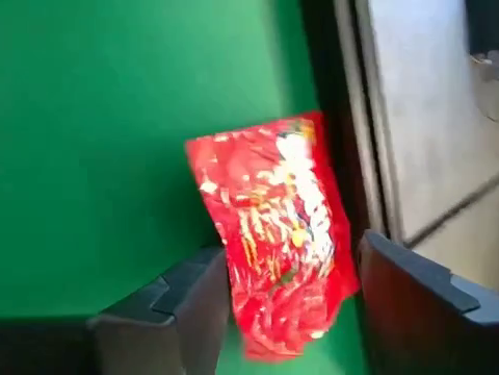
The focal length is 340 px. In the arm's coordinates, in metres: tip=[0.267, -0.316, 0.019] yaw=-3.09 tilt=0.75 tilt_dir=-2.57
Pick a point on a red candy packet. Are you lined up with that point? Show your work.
Red candy packet: at (279, 224)
Going straight down, the gripper lands at: (300, 247)
Gap right in the picture ≈ -0.011 m
Gap up in the picture ≈ 0.008 m
Picture right, in the arm's axes = (cos(yaw), sin(yaw)) = (cos(-3.09), sin(-3.09)) = (-0.999, -0.052)
Picture up, in the arm's axes = (-sin(yaw), cos(yaw)) = (0.052, -0.999)
Move = gap right × picture right + gap up × picture up = -0.011 × (-0.999, -0.052) + 0.008 × (0.052, -0.999) = (0.011, -0.007) m
Goal = tip + move = (0.267, -0.316) + (0.011, -0.007) = (0.278, -0.323) m
Distance to move = √(0.011² + (-0.007)²) = 0.013 m
Lined up (within 0.02 m)? 0.013 < 0.02, so yes
